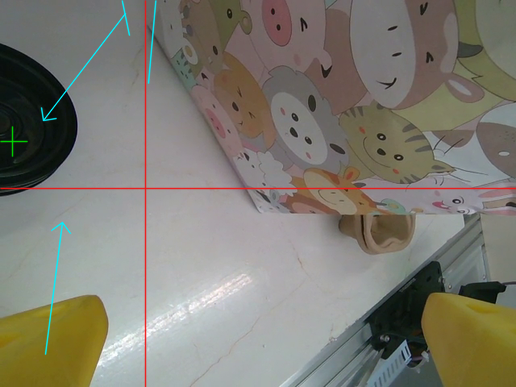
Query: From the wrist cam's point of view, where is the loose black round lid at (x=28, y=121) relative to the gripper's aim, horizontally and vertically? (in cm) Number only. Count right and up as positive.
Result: (-15.3, 2.5)
